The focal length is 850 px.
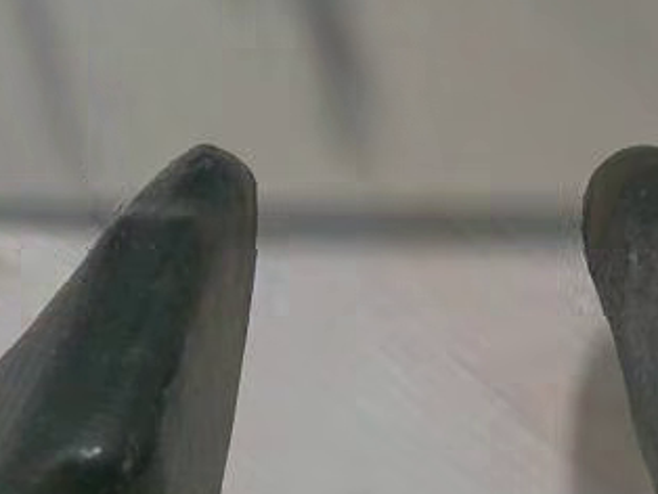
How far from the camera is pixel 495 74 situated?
5.09 inches

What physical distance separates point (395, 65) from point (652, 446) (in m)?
0.075

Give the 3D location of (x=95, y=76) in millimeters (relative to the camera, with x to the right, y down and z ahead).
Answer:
(-48, -36, 176)

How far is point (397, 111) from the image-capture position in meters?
0.143

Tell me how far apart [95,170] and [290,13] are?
0.074 metres

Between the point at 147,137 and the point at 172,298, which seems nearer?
the point at 172,298

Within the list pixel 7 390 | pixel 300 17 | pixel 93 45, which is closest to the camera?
pixel 7 390

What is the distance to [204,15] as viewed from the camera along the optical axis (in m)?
0.152

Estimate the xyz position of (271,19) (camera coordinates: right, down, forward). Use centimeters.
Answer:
(-1.0, -3.9, 14.5)

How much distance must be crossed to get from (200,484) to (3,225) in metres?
0.174

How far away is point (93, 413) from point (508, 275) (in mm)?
105

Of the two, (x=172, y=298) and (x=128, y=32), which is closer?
(x=172, y=298)

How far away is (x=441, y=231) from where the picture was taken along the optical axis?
15.5 cm

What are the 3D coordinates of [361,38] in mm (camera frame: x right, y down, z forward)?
(5, -34, 138)

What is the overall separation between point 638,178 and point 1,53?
14.8cm

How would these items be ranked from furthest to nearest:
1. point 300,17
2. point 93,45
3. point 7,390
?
1. point 93,45
2. point 300,17
3. point 7,390

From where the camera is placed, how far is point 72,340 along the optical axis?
0.216 ft

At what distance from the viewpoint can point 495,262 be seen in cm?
15.3

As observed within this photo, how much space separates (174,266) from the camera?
0.234 feet

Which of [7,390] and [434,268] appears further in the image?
[434,268]

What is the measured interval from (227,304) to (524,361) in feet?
0.320

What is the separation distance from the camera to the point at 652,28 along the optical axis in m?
0.113

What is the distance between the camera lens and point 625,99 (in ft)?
0.395
